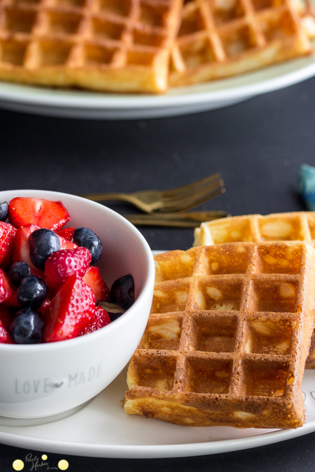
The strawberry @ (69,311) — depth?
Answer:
~0.375 meters.
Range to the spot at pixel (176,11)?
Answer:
~0.634 meters.
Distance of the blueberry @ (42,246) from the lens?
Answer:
~0.395 meters.
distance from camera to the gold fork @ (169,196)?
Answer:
~0.566 meters.
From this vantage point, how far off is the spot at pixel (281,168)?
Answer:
~0.609 meters.
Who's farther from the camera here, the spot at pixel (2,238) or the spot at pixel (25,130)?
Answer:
The spot at pixel (25,130).
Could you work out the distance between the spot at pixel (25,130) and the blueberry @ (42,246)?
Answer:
~0.257 meters.
